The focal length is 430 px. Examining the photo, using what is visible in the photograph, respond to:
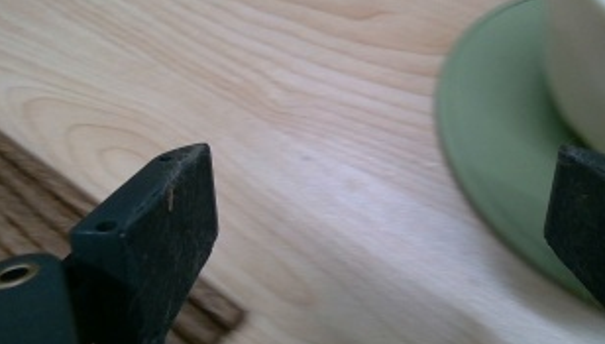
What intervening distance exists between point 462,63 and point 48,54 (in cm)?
19.4

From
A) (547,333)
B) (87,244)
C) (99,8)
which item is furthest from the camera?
(99,8)

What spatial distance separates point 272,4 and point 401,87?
0.281 feet

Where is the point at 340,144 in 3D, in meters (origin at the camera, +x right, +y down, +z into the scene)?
(0.015, -0.011, 0.162)

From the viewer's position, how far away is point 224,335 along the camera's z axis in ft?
0.43

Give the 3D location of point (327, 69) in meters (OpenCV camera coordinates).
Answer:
(0.011, -0.045, 0.184)

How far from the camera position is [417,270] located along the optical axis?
0.13m

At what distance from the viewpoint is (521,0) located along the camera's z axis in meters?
0.19

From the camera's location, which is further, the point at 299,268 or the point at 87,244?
the point at 299,268

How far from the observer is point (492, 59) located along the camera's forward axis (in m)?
0.17

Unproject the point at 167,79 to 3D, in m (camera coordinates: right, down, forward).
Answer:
(-0.059, -0.041, 0.194)

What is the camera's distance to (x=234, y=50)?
0.20 meters

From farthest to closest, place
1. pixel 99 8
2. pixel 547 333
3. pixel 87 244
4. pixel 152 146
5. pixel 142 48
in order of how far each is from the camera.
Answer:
1. pixel 99 8
2. pixel 142 48
3. pixel 152 146
4. pixel 547 333
5. pixel 87 244

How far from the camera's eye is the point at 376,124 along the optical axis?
164 mm

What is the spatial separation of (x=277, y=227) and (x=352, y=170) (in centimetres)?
3.4

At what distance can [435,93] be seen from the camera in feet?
0.55

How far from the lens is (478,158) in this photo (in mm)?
145

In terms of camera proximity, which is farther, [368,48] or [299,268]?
[368,48]

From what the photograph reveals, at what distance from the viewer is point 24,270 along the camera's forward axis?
66 mm

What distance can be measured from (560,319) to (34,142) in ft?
0.66

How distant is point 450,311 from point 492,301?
13 mm

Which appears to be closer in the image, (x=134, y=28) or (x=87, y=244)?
(x=87, y=244)

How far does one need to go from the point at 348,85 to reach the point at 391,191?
0.05 m
